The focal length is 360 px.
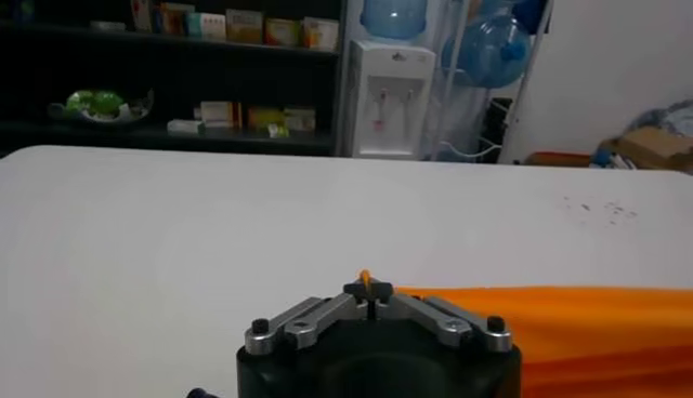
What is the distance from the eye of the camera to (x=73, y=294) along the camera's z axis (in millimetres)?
307

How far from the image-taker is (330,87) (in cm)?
168.7

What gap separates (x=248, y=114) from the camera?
1.66 m

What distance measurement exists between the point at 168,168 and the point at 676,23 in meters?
2.47

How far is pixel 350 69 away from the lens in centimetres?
150.7

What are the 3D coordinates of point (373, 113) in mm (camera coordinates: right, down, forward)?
(96, -369, 1473)

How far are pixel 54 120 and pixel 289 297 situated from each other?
167.6cm

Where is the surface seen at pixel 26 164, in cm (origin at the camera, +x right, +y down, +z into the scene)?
(-45.1, -5.2, 49.1)

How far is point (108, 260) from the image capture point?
348mm

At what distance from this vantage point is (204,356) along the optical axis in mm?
268

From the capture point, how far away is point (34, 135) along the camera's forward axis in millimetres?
1412

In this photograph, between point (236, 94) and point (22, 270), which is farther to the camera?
point (236, 94)

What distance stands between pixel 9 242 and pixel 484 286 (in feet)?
1.59

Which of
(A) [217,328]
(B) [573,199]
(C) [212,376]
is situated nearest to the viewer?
(C) [212,376]

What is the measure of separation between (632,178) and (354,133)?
1.01 meters

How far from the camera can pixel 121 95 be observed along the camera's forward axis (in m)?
1.58

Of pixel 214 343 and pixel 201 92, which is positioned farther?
pixel 201 92
